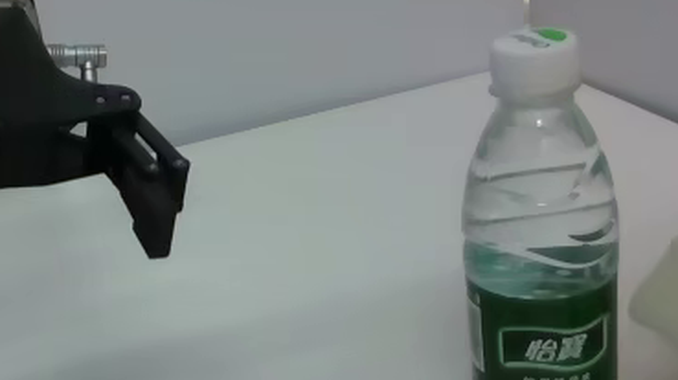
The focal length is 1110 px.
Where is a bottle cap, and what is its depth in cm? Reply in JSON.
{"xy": [531, 61], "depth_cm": 40.7}
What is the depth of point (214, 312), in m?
0.64
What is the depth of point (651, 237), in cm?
63.9
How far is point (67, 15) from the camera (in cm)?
85.8
